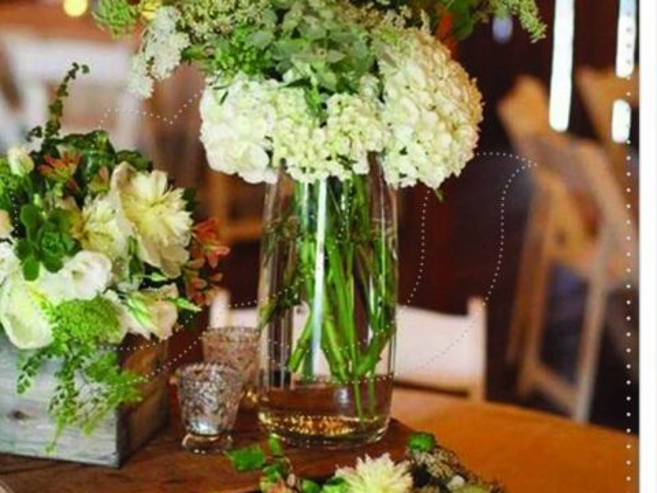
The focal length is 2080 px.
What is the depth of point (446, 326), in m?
2.360
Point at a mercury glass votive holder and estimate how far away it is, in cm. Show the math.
Pixel: (208, 406)
Edge pixels: (207, 452), (210, 363)
Span in the image = sqrt((210 - 207)^2 + (452 - 363)^2) = 89 px
Real span: about 7.3 cm
Depth = focal length * real span / span in the image = 2080 * 7.3 / 89 = 170.6 cm
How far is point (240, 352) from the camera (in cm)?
183.9
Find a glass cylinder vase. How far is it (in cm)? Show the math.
Pixel: (327, 310)
Edge pixels: (322, 447), (333, 178)
Span in the image = sqrt((333 - 322)^2 + (447 - 178)^2) = 269 px
Real span: about 22.0 cm
Depth = focal length * real span / span in the image = 2080 * 22.0 / 269 = 170.1 cm
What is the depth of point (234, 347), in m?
1.840
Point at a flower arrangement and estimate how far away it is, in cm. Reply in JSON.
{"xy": [41, 256], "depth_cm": 156.2}
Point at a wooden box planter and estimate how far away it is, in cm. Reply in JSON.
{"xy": [36, 419], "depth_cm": 166.1}
